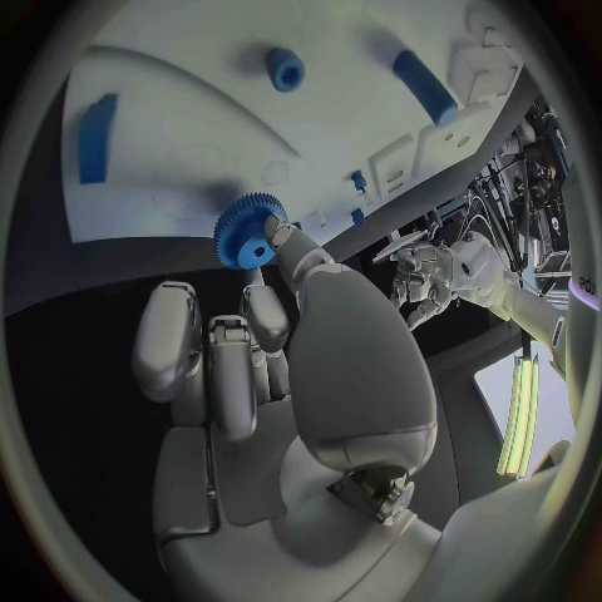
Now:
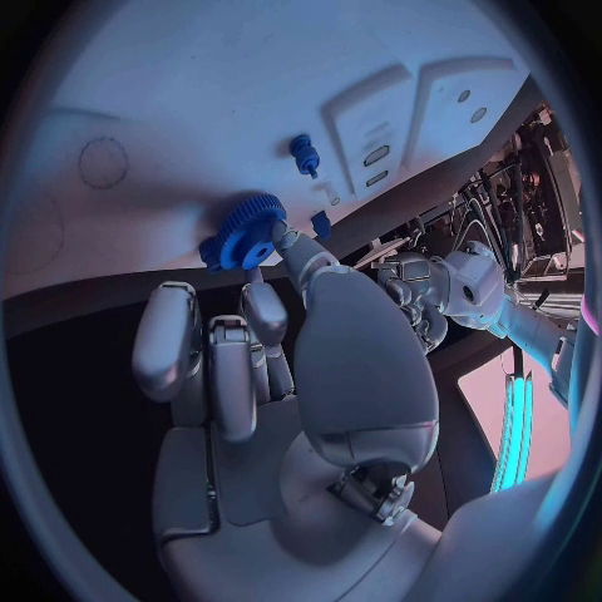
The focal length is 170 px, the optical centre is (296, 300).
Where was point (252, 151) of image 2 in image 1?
[335, 178]
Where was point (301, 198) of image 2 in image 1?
[346, 201]
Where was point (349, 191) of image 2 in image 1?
[377, 196]
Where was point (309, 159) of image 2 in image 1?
[361, 183]
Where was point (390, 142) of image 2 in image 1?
[403, 169]
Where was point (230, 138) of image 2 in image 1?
[328, 172]
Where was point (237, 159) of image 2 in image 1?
[327, 181]
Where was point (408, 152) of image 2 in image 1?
[415, 170]
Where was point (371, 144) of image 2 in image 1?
[392, 171]
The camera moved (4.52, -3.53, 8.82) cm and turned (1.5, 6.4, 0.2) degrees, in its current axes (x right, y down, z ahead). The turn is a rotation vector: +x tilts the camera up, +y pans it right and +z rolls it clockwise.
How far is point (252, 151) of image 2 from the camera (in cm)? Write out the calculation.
Match in image 1: (335, 178)
Lens distortion: too large to triangulate
Depth ≈ 7.5 cm
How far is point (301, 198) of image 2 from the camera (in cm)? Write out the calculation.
Match in image 1: (346, 201)
Lens distortion: too large to triangulate
Depth ≈ 14.0 cm
